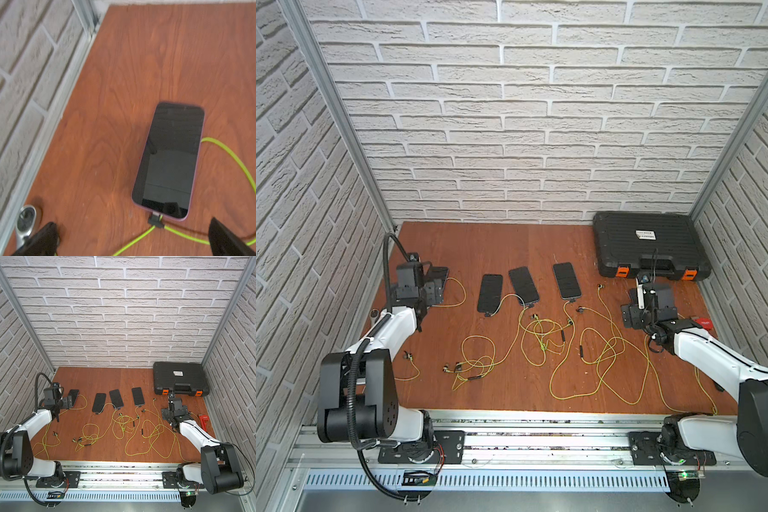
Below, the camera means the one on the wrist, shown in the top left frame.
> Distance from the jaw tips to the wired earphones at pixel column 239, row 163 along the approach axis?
101 mm along the approach axis.
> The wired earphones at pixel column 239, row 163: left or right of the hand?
Right, I think.
